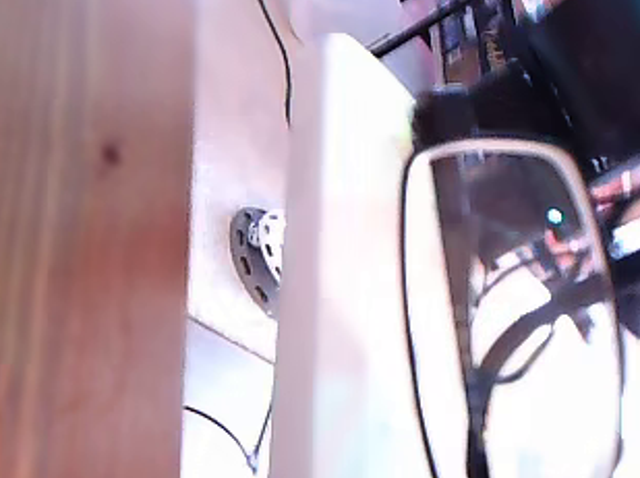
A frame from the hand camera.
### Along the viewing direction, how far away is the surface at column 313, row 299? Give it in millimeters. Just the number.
349

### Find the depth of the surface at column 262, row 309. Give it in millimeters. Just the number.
1714

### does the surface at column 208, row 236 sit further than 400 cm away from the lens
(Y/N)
N

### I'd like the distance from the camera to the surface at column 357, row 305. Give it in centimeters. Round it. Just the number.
37

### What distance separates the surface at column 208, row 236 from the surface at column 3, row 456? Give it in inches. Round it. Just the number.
58

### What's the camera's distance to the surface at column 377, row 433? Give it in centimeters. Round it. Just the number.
34

